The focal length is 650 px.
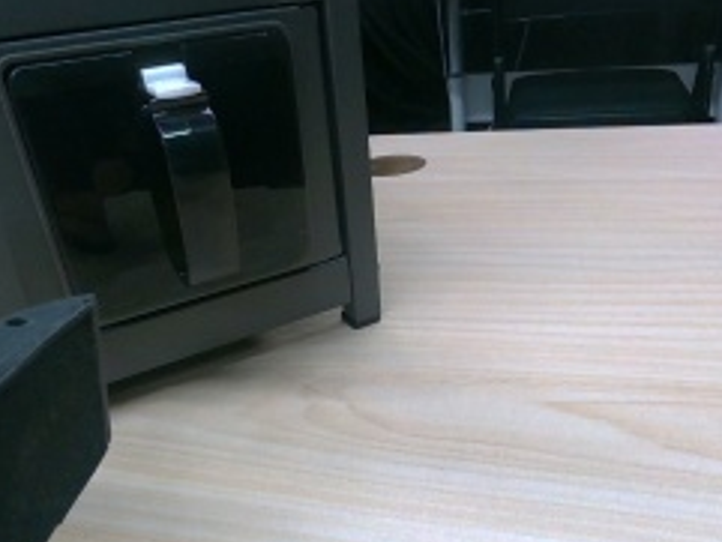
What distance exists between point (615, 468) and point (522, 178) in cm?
41.6

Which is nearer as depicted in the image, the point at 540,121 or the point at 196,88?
the point at 196,88

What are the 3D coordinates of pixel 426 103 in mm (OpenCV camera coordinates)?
(236, -600, 2340)

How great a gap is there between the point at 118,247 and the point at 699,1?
1407 millimetres

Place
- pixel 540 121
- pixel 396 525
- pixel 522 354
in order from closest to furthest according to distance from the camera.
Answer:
pixel 396 525
pixel 522 354
pixel 540 121

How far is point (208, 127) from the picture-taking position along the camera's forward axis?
0.278 m

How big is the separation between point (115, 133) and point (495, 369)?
8.75 inches

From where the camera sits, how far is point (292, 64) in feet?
1.072

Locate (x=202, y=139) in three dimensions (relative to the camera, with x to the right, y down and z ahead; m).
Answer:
(-0.067, -0.056, 0.277)

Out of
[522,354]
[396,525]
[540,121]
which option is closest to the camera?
[396,525]

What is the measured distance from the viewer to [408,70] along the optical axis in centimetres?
230.4

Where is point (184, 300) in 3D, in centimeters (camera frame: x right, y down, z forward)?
(-9.4, 1.6, 34.6)

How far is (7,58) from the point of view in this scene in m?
0.264

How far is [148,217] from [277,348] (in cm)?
11.8

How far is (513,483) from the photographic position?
27.1 centimetres

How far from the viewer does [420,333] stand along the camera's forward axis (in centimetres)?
39.0

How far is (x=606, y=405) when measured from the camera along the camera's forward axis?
0.310 meters

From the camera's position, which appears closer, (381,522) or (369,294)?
(381,522)

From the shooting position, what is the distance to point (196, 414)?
0.338 metres

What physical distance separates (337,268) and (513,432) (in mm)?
143

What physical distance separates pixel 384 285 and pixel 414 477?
192 millimetres

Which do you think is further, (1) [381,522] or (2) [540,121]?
(2) [540,121]

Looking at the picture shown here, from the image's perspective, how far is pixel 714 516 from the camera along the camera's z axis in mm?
244
